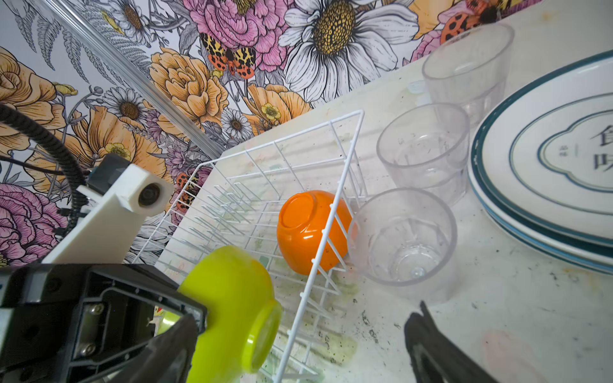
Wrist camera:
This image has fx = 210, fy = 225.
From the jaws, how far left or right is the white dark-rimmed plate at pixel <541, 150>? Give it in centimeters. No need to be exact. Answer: 23 cm to the right
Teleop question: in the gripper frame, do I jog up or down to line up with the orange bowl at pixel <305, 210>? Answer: down
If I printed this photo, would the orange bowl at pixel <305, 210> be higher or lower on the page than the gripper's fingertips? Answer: higher
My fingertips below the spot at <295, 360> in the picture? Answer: no
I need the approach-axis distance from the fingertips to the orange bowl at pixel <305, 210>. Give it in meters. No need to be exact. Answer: 0.18 m
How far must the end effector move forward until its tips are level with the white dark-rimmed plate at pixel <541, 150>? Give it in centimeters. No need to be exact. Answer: 13 cm
